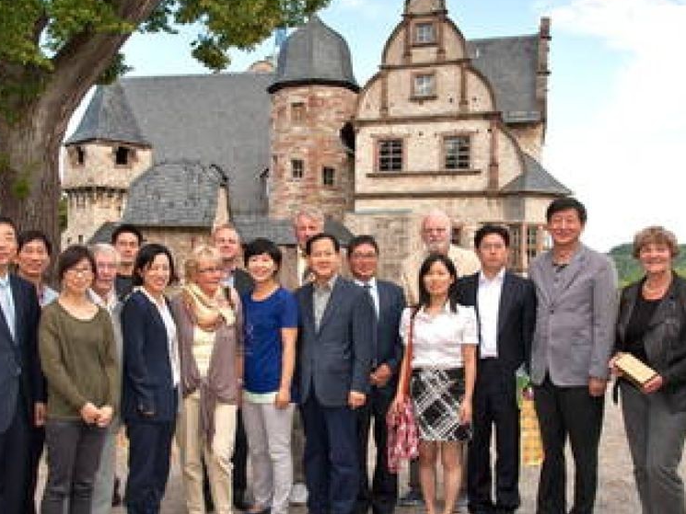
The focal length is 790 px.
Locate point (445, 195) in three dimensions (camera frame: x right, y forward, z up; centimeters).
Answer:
(353, 2702, 212)

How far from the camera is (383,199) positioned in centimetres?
2753

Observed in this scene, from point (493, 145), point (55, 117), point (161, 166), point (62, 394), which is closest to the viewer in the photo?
point (62, 394)

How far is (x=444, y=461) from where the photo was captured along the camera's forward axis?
218 inches

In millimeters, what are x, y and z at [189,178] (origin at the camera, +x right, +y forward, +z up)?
(-6344, 32694, 3231)

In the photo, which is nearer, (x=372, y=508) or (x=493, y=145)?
(x=372, y=508)

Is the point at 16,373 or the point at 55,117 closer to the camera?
the point at 16,373

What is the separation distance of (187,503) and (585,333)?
3.05 meters

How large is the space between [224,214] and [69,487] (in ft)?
91.9

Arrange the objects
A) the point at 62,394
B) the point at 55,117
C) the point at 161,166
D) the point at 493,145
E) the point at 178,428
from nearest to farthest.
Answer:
1. the point at 62,394
2. the point at 178,428
3. the point at 55,117
4. the point at 493,145
5. the point at 161,166

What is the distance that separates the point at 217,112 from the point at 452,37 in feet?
55.1

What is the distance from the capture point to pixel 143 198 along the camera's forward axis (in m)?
32.0

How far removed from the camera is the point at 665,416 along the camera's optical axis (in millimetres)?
4907

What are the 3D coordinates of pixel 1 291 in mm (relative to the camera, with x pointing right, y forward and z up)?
(-2052, 4777, -206)

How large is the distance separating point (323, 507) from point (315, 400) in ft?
2.68

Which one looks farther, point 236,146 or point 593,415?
point 236,146

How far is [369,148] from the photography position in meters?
27.6

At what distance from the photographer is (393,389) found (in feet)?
19.2

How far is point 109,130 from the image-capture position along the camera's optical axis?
3679 centimetres

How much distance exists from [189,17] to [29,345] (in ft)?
22.9

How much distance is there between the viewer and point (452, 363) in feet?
17.8

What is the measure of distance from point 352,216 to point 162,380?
73.8 ft

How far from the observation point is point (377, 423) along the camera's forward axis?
5948 mm
